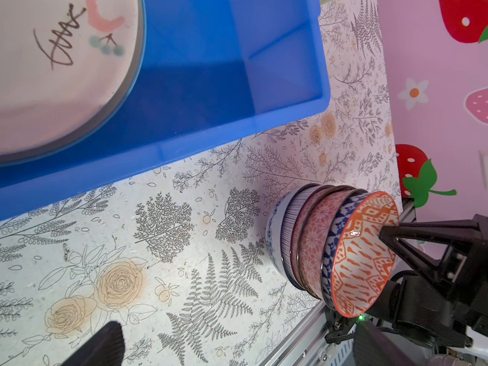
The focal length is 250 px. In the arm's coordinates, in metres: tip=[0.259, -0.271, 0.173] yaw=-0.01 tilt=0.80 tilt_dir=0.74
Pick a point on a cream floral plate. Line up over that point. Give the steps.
Cream floral plate: pixel (16, 44)
Spot straight below the gripper: (124, 258)
Error right in the picture ≈ -0.074 m
Error up in the picture ≈ 0.135 m
Picture right, in the arm's axes = (cos(yaw), sin(yaw)) = (cos(-0.01), sin(-0.01)) = (1.000, -0.010)
Picture up, in the arm's axes = (-sin(yaw), cos(yaw)) = (0.010, 1.000)
Move = error right × picture right + error up × picture up = -0.074 × (1.000, -0.010) + 0.135 × (0.010, 1.000) = (-0.073, 0.136) m
Goal = tip + move = (0.259, -0.271) + (-0.073, 0.136) = (0.186, -0.135) m
Distance to move = √((-0.073)² + 0.136²) = 0.154 m
Lined up before the move (within 0.02 m)? 0.154 ≥ 0.02, so no
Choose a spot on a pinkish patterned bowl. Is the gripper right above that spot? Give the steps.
Pinkish patterned bowl: pixel (365, 258)
Spot straight below the gripper: (124, 258)
Error right in the picture ≈ 0.238 m
Error up in the picture ≈ -0.015 m
Picture right, in the arm's axes = (cos(yaw), sin(yaw)) = (cos(-0.01), sin(-0.01)) = (1.000, -0.010)
Picture up, in the arm's axes = (-sin(yaw), cos(yaw)) = (0.010, 1.000)
Move = error right × picture right + error up × picture up = 0.238 × (1.000, -0.010) + (-0.015) × (0.010, 1.000) = (0.238, -0.017) m
Goal = tip + move = (0.259, -0.271) + (0.238, -0.017) = (0.497, -0.288) m
Distance to move = √(0.238² + (-0.017)²) = 0.239 m
Lined up (within 0.02 m)? 0.239 ≥ 0.02, so no
